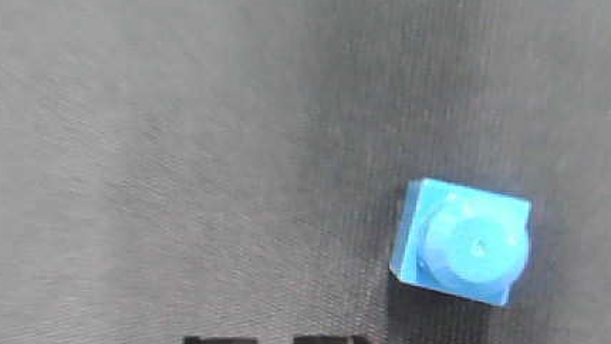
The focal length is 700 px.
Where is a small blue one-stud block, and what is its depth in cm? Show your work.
Location: (462, 242)
Edge pixels: (450, 293), (476, 188)
Apparent span = √((476 − 450)² + (293 − 188)²) = 108 px
Physical span ≈ 3.1 cm
Distance = focal length × physical span / apparent span = 700 × 3.1 / 108 = 20.1 cm
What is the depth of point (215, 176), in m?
0.238
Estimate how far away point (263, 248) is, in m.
0.236
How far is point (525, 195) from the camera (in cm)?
23.1
